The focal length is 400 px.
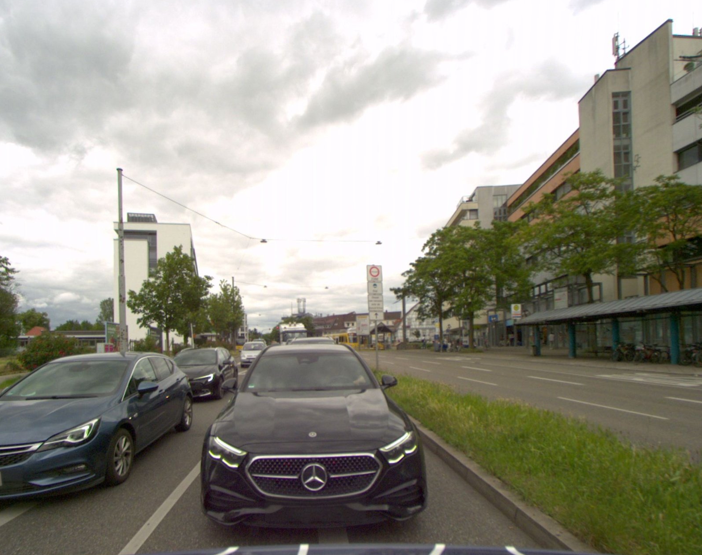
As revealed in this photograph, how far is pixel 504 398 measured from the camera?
37.3 ft

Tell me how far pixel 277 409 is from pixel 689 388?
1657cm

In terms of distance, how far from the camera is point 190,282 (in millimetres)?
28121

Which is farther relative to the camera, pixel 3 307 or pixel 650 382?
pixel 3 307

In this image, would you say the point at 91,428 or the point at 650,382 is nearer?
the point at 91,428

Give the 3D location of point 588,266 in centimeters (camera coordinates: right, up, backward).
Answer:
(1455, 42, -2755)

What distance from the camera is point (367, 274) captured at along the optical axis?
48.3 feet

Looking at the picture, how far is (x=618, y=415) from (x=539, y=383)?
6619mm

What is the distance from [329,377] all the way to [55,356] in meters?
14.0

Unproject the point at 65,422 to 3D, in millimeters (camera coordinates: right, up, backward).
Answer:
(-2966, -1475, -3665)

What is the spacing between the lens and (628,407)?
34.0 feet

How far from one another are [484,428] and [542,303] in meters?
48.2

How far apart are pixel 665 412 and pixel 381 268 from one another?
28.6ft

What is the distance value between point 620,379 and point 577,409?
980cm

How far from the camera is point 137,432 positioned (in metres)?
4.46

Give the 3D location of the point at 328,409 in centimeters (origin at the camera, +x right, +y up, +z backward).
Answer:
(-24, -133, -392)

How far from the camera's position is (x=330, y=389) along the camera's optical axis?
518 centimetres

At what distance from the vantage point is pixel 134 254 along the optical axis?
71.3m

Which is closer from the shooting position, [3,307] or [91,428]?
[91,428]

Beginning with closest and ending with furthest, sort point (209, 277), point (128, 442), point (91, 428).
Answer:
point (91, 428) → point (128, 442) → point (209, 277)

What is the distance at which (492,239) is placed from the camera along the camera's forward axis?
39.2 metres

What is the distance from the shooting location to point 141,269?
71161mm

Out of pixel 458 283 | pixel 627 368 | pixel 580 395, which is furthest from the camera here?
pixel 458 283
